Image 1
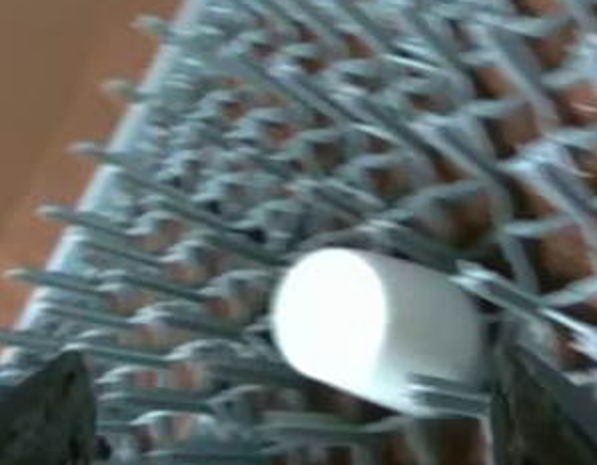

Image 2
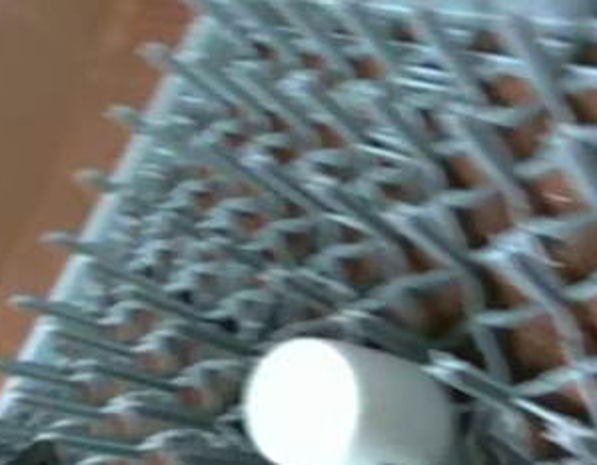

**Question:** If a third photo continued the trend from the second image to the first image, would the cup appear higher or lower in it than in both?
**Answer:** higher

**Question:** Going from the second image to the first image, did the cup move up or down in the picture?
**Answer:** up

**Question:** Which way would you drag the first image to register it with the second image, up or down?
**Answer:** down

